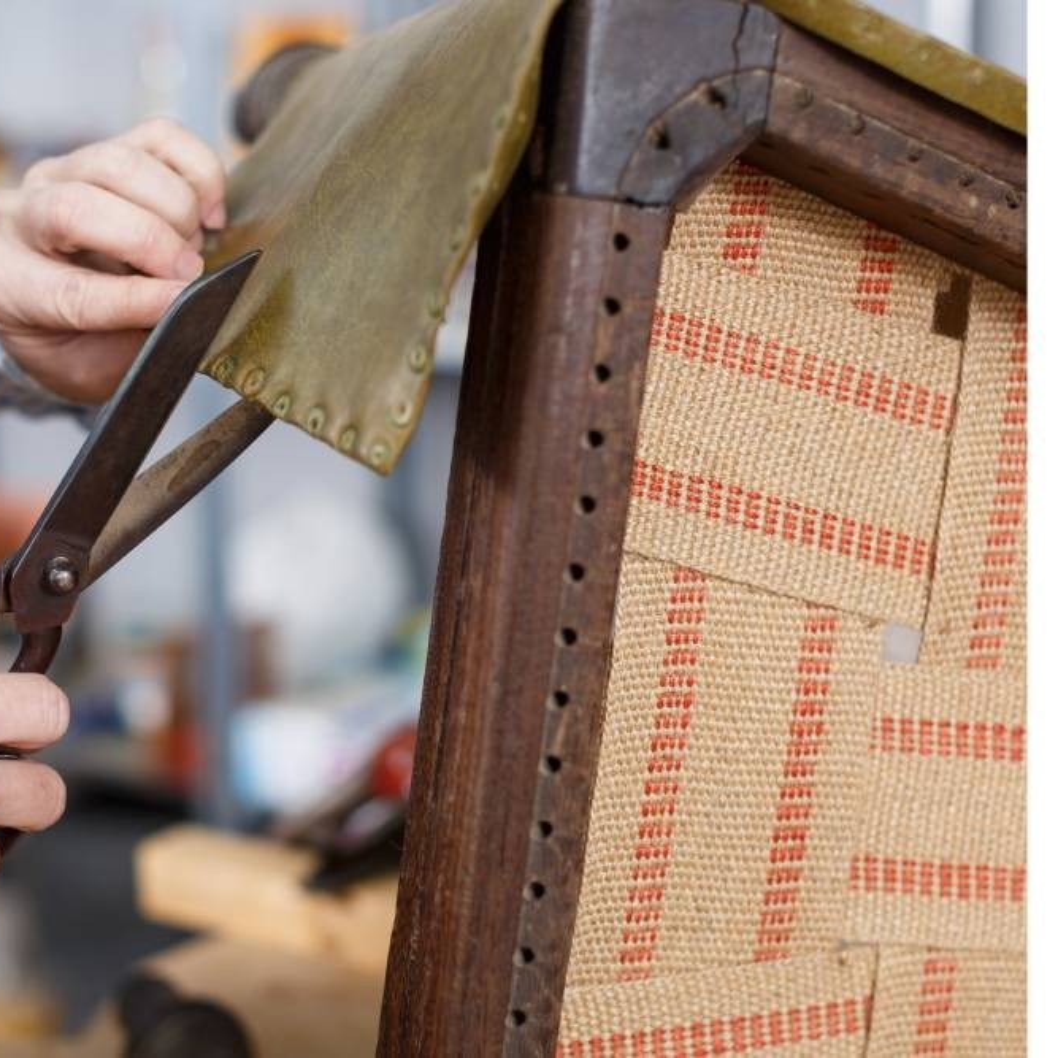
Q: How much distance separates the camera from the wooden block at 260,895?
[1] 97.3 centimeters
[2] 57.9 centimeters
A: [1]
